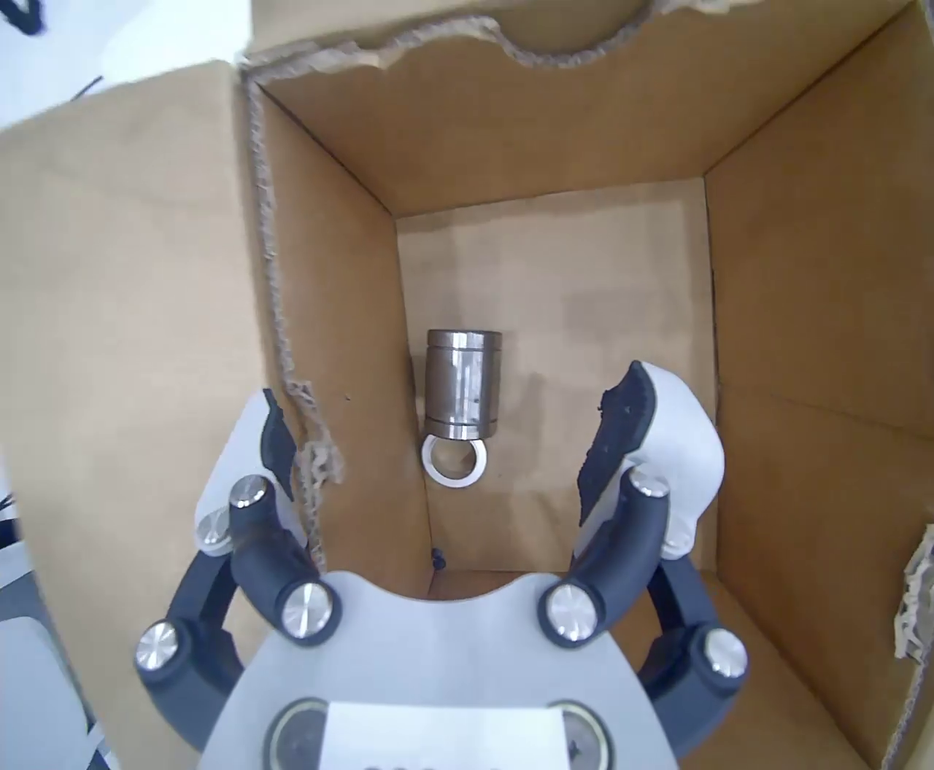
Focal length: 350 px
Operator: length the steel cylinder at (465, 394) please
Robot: 69 mm
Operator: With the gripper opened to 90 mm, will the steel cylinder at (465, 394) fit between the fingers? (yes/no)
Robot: yes
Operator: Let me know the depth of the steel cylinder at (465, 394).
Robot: 214 mm
